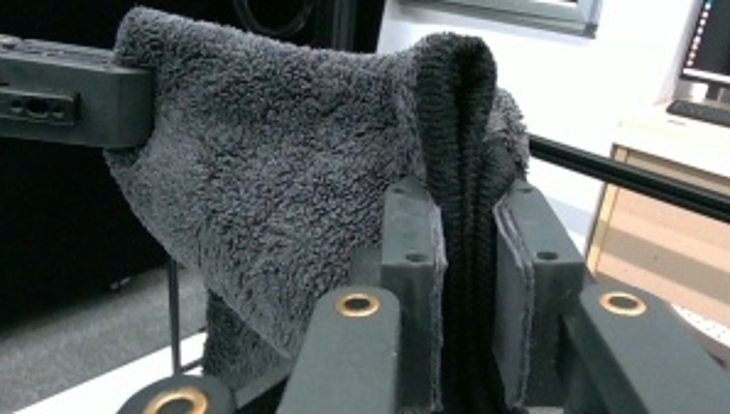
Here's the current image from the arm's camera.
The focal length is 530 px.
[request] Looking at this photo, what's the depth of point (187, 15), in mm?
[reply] 1308
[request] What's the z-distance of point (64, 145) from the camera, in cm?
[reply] 134.0
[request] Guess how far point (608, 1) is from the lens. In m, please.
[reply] 1.167
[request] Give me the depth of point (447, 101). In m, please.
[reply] 0.094
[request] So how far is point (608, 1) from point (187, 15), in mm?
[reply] 1001
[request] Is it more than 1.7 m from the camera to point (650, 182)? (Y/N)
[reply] N
